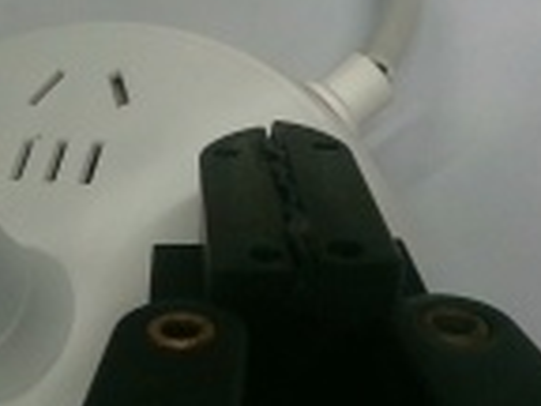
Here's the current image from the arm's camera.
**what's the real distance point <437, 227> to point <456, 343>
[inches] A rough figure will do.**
about 3 inches

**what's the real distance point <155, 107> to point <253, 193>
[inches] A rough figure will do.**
about 2 inches

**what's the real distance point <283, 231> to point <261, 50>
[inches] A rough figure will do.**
about 4 inches

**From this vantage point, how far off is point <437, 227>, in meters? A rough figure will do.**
about 0.14 meters

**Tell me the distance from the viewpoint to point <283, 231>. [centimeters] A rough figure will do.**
about 8 centimeters

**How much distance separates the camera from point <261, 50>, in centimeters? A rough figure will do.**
about 17 centimeters

